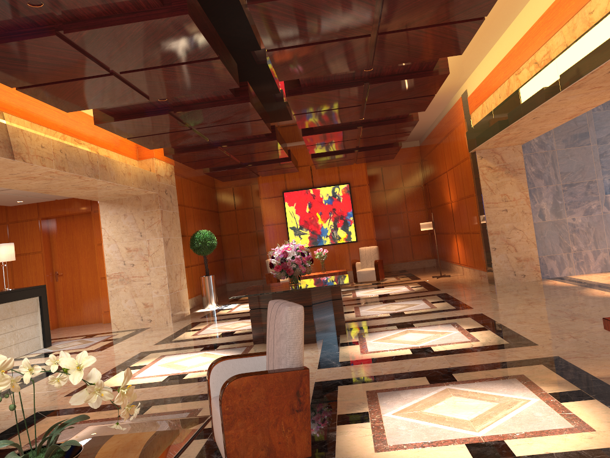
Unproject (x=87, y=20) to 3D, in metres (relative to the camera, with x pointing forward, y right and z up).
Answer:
(4.35, -1.77, 1.70)

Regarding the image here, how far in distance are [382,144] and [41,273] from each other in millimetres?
8639

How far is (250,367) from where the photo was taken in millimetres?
3924

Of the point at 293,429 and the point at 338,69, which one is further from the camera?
the point at 338,69

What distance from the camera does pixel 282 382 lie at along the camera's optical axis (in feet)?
11.0

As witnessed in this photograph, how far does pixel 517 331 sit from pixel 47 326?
8151 mm

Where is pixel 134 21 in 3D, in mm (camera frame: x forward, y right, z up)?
(4324, -1378, 1683)

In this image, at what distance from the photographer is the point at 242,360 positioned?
12.9 feet

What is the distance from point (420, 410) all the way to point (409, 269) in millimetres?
14022

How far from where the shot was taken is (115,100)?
6.33m

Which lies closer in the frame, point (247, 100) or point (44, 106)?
point (247, 100)

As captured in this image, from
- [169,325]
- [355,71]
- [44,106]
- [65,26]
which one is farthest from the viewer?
[169,325]

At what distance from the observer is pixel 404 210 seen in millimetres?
17865

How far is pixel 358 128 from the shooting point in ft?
32.7

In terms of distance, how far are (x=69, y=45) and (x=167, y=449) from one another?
361 cm

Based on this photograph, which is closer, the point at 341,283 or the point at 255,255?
the point at 341,283

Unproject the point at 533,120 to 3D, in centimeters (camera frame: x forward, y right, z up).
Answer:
(818, 346, 165)

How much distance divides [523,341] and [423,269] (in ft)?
36.7

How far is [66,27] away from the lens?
436 centimetres

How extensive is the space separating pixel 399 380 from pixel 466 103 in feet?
25.4

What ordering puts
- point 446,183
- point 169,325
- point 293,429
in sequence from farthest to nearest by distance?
point 446,183 > point 169,325 > point 293,429

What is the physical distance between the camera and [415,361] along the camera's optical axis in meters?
5.59

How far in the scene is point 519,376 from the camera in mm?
4631
